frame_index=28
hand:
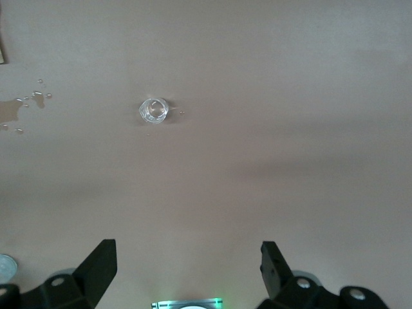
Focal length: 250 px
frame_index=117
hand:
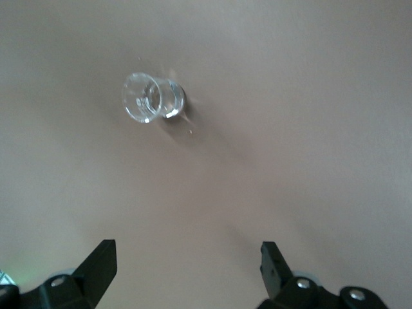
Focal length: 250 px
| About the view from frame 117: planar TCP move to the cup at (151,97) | left: 6 cm, up: 11 cm |
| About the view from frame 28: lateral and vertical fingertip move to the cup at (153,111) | left: 10 cm, up: 11 cm |
